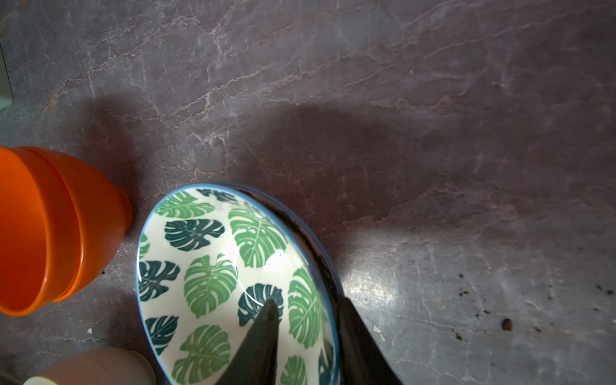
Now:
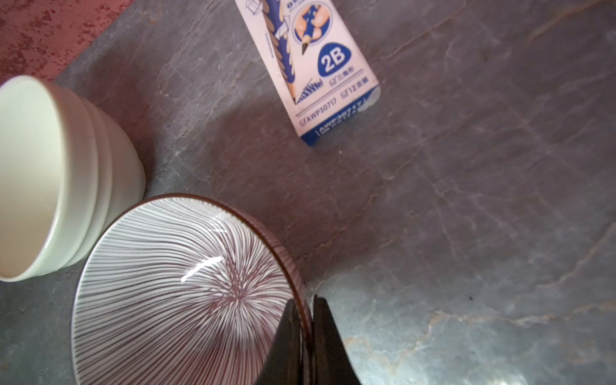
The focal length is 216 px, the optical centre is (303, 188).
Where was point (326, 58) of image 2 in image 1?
out of view
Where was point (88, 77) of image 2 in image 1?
out of view
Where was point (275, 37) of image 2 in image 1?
out of view
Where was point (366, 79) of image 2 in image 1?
out of view
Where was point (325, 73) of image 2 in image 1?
out of view
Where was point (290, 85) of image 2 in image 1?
out of view
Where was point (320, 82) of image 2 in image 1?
out of view
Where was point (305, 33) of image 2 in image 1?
out of view
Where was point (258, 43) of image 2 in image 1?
out of view
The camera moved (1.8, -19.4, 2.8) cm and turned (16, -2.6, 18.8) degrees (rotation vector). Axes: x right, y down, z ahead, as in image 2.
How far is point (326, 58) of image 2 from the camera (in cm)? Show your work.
Match in image 1: out of view, so can't triangulate
Depth by eye ≈ 11.6 cm
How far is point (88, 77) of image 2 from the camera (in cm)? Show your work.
Match in image 1: out of view, so can't triangulate
Depth by eye ≈ 21.2 cm
